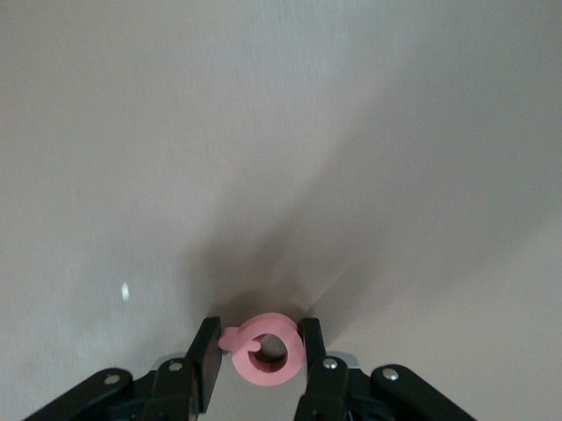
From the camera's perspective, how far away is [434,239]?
0.16 metres

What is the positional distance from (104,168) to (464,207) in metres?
0.16

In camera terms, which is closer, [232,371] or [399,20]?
[399,20]

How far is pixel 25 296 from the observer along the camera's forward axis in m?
0.15

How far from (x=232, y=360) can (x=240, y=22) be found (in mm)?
144

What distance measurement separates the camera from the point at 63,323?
0.16 meters

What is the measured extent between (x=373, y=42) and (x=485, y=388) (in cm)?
17.4

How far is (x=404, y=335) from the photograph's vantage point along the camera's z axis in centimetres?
16.3

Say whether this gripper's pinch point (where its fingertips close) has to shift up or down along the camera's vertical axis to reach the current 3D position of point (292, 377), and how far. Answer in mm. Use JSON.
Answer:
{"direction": "down", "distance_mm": 21}

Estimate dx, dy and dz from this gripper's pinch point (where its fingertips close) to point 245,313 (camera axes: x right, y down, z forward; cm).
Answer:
(-0.7, -1.2, -0.5)

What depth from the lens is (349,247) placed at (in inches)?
6.12

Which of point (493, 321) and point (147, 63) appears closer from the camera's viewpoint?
point (147, 63)

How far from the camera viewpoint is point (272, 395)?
6.50 inches

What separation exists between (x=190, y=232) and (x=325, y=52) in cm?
9.8

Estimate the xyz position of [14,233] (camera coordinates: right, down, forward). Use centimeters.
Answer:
(-11.9, 1.0, 15.0)

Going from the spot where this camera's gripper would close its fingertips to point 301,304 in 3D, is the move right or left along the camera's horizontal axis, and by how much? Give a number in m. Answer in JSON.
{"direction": "right", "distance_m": 0.020}

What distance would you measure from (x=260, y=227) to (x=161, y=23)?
0.312ft

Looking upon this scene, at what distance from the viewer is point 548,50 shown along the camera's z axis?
14.5cm

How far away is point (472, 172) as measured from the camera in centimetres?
15.2

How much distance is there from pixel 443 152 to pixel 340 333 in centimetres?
9.6

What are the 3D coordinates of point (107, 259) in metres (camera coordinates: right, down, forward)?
(-0.079, 0.021, 0.153)

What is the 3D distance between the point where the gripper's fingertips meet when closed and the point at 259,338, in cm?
1.2

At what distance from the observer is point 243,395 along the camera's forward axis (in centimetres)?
16.5

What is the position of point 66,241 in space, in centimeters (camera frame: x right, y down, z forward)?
(-9.7, 1.3, 15.1)
